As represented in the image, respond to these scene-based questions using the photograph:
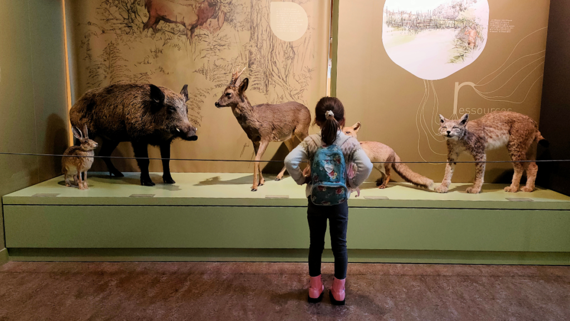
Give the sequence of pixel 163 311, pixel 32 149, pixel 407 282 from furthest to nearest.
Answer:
pixel 32 149 > pixel 407 282 > pixel 163 311

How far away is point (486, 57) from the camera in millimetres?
2906

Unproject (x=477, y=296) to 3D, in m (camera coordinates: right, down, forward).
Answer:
(1.21, 0.85, 2.12)

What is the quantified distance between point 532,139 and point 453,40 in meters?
1.05

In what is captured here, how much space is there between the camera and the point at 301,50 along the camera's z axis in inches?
126

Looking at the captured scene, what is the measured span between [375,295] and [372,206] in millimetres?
646

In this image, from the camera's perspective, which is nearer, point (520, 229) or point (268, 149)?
point (520, 229)

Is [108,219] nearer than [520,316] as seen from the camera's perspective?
No

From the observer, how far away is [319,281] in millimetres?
2016

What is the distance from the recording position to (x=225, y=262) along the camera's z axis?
257 cm

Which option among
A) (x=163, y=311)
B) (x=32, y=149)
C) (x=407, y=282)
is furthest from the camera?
(x=32, y=149)

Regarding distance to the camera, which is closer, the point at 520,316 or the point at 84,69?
the point at 520,316

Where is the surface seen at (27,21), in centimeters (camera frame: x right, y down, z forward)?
(-204, -110, 267)

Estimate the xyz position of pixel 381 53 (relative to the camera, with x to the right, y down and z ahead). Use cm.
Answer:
(83, -92, 292)

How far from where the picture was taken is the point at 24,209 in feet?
8.06

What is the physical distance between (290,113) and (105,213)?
1693mm

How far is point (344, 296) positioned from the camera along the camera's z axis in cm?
202

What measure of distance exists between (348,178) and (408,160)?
4.55ft

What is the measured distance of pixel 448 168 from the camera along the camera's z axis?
2822 mm

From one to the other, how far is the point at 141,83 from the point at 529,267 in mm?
3545

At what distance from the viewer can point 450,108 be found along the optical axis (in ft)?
9.70

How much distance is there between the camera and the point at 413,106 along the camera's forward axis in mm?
2967

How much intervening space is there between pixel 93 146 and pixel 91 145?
0.05 feet
